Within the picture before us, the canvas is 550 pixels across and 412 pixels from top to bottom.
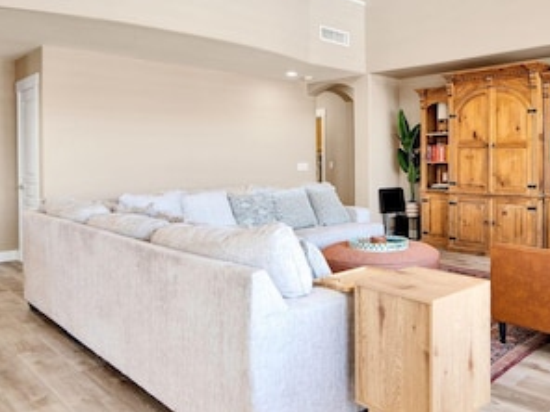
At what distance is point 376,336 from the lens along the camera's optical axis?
2.04 meters

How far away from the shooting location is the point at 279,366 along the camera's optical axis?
2.06m

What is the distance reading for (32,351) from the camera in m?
3.73

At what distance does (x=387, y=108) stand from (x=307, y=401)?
568 cm

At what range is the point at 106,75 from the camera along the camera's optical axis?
6157mm

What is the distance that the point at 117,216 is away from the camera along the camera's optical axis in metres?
3.44

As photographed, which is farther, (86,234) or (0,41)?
(0,41)

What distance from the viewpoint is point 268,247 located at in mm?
2205

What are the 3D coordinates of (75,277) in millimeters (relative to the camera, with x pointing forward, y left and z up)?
(3605, 1239, -438)

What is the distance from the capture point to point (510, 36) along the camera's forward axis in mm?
5117

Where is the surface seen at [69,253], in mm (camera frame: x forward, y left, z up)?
(3679, 1305, -288)

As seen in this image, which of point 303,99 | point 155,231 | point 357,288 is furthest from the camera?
point 303,99

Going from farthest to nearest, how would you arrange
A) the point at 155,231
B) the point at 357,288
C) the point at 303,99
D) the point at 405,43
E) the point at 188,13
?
the point at 303,99 → the point at 405,43 → the point at 188,13 → the point at 155,231 → the point at 357,288

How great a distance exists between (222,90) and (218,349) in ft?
17.7

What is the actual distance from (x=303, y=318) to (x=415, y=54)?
16.5 ft

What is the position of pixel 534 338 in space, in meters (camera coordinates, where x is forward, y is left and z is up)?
(3.28, -1.80, -0.92)

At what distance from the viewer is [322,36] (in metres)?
6.22

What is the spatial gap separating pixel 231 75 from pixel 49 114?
7.71 ft

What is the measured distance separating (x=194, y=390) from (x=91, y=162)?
433cm

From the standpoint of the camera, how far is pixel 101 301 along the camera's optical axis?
3.25 metres

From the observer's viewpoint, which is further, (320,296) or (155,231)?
(155,231)

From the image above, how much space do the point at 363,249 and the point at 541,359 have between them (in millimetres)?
1568

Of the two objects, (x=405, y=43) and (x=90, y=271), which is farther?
(x=405, y=43)
